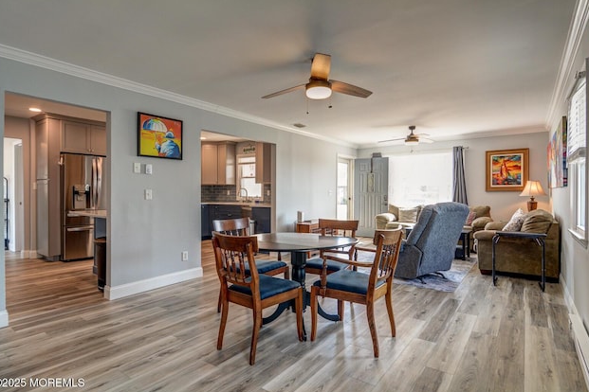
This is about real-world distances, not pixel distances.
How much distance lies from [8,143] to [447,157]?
9.10 m

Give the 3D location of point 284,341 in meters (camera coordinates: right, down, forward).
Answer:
(-0.08, 1.13, 2.59)

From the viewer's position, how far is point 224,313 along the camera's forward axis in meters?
2.42

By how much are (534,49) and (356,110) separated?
2.36 meters

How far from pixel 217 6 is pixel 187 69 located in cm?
128

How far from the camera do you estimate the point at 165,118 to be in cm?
411

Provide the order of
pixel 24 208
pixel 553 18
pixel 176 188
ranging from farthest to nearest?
pixel 24 208 → pixel 176 188 → pixel 553 18

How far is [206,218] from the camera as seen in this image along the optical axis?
8.22m

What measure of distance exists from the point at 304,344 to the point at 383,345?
60 cm

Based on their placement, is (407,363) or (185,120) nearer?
(407,363)

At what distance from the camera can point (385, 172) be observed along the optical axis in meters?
8.20

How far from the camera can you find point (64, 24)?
2.47m

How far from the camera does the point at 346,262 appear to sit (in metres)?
2.58

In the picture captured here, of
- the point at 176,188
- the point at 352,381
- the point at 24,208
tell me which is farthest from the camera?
the point at 24,208

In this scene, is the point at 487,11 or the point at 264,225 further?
the point at 264,225

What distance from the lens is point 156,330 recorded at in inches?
110

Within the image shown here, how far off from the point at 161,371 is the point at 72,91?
9.24ft

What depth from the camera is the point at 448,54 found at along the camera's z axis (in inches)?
118

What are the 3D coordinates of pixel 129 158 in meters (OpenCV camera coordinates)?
(-1.87, -0.42, 3.78)

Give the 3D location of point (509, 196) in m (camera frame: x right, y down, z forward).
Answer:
(4.36, 0.01, 6.75)

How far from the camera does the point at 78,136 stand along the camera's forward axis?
567cm

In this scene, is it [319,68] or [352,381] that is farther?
[319,68]

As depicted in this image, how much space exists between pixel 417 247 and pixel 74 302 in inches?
157
